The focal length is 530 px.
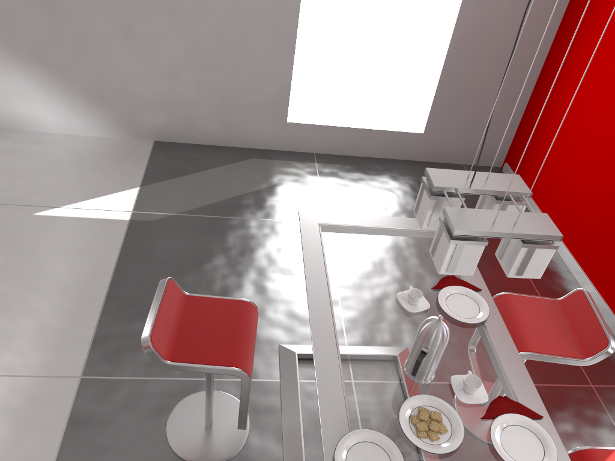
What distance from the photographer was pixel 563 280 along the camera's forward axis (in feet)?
13.3

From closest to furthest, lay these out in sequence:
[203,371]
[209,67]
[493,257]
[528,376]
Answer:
[528,376]
[203,371]
[493,257]
[209,67]

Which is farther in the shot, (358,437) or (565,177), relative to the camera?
(565,177)

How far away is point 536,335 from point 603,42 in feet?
8.63

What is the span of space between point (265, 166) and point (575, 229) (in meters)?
2.61

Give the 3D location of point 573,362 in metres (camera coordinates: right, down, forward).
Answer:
(1.21, 0.60, 2.41)

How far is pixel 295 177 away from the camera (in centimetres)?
470

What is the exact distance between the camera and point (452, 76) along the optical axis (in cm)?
472

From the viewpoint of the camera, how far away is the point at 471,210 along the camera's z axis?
56.5 inches

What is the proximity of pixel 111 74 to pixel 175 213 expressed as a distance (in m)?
1.40

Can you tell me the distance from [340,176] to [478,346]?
2957 millimetres

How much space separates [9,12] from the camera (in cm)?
412

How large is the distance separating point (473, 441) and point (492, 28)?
3788mm

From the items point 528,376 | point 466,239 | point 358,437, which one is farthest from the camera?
point 528,376

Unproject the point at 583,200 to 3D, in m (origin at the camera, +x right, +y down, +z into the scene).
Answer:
(2.11, -0.23, 4.07)

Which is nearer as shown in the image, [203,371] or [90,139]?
[203,371]

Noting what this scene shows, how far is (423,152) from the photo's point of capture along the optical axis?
518 cm

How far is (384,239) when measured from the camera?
250cm

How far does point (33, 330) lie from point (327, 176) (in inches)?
106

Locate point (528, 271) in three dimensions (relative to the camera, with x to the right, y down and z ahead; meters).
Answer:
(0.61, 0.11, 1.46)

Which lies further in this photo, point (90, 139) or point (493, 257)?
point (90, 139)

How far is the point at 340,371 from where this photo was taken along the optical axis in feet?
6.11

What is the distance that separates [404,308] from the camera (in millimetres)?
2147
